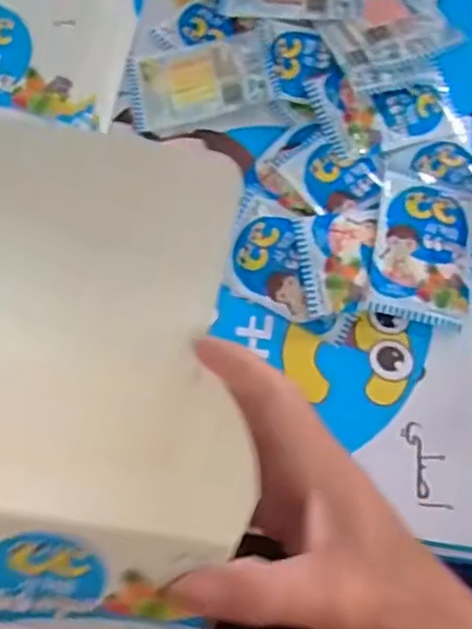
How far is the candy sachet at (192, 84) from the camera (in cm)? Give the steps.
Edges: (131, 101), (265, 71)
Physical size ≈ 9.8 cm
Size in the image = √((265 − 131)² + (101 − 71)²) = 137 px
Focal length ≈ 640 px
Depth = focal length × physical size / size in the image = 640 × 9.8 / 137 = 45.8 cm
